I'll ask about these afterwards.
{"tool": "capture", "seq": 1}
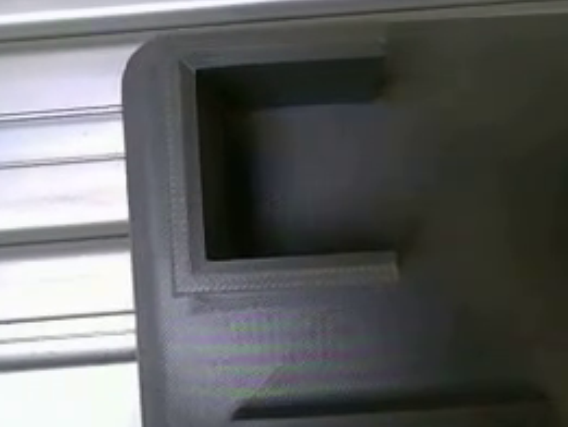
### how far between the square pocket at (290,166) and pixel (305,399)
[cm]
4.3

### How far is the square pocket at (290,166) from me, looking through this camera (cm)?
16.1

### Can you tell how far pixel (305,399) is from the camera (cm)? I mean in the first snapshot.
15.7

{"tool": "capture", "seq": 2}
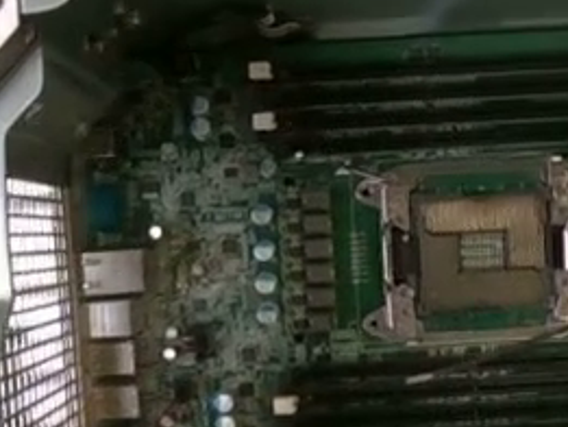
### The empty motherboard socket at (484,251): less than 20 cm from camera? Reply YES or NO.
NO

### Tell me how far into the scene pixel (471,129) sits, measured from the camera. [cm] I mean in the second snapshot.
36.2

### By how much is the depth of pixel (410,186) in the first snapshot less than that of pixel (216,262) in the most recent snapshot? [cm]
20.8

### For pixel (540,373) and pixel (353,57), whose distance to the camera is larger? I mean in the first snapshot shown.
pixel (540,373)

